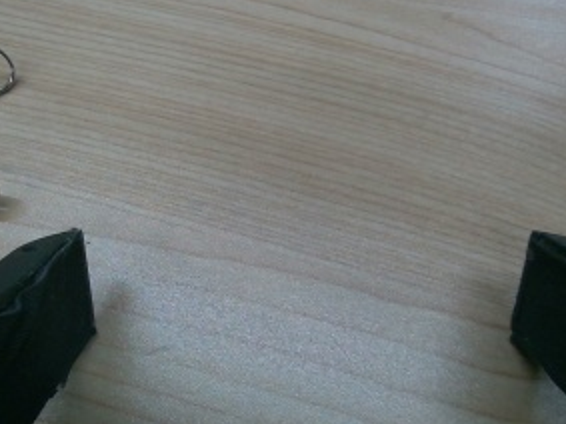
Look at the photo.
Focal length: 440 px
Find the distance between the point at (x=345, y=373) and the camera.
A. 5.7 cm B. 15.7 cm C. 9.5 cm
C
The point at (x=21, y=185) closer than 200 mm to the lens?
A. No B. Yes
B
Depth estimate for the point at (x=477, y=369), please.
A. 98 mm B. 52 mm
A
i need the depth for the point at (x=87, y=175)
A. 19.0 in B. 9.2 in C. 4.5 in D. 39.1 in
C
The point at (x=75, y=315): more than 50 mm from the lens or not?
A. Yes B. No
A
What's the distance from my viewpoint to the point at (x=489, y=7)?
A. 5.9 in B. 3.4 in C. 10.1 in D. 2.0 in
A
